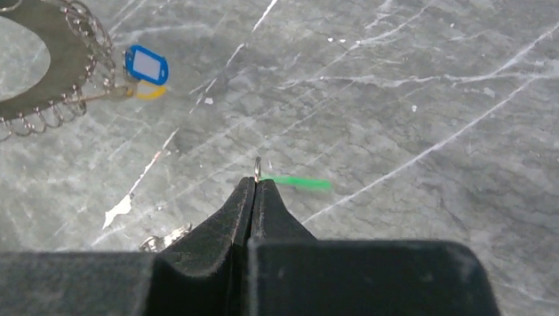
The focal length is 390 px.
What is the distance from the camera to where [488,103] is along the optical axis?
28.6cm

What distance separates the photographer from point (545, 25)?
0.937ft

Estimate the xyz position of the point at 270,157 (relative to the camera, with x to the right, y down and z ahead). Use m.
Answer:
(-0.008, -0.001, 0.326)

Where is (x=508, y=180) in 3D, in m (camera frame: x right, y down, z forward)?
(0.161, 0.016, 0.273)

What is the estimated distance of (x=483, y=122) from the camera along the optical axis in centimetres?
28.5

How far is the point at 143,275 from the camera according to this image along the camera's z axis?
0.033 m

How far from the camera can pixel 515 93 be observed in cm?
28.3

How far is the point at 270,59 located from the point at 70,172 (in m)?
0.229

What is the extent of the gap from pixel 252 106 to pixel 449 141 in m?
0.162

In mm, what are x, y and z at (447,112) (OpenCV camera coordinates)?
(128, -35, 293)

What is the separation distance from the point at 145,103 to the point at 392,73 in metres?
0.232

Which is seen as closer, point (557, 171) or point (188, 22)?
point (557, 171)

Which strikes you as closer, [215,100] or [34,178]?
[215,100]

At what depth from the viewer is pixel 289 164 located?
1.050 ft

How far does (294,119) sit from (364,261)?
0.971 ft

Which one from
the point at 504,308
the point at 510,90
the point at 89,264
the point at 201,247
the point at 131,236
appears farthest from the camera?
the point at 131,236

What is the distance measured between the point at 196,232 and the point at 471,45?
0.939ft

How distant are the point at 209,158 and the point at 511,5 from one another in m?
0.274

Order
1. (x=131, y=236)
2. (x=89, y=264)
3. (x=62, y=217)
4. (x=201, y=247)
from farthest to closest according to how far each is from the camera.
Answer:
(x=62, y=217) > (x=131, y=236) > (x=201, y=247) > (x=89, y=264)

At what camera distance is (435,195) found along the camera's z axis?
0.934ft

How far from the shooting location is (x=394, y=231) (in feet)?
0.944

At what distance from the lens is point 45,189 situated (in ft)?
1.265

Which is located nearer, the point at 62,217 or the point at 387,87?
the point at 387,87
